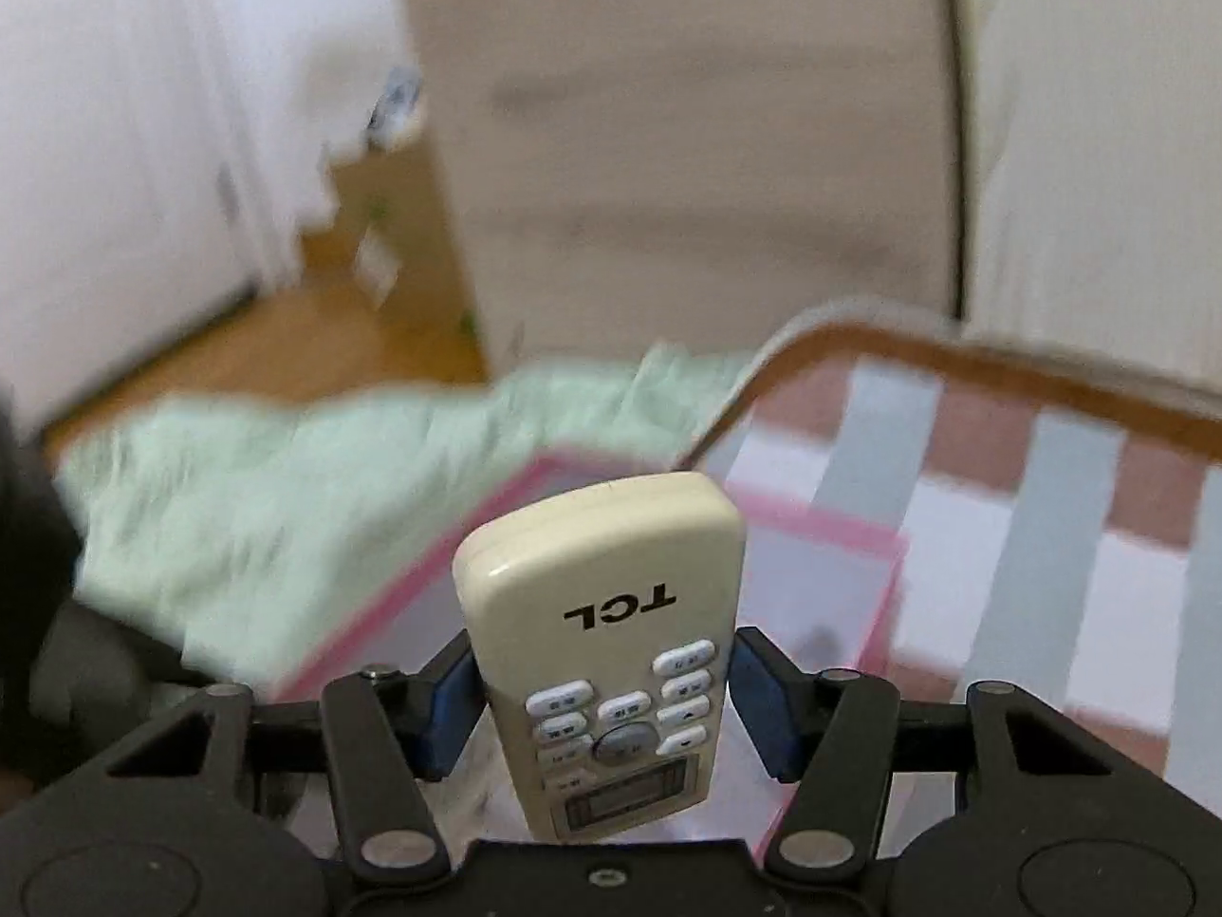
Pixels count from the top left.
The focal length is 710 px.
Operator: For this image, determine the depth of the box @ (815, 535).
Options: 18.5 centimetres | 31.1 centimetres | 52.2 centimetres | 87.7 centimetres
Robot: 31.1 centimetres
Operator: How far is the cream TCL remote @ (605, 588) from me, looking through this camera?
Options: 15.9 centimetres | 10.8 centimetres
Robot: 10.8 centimetres
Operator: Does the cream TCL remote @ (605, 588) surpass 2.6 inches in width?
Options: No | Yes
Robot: No
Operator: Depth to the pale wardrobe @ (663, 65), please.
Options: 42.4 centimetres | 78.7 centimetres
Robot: 42.4 centimetres
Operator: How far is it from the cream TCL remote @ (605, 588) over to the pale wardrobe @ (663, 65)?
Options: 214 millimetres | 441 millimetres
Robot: 441 millimetres
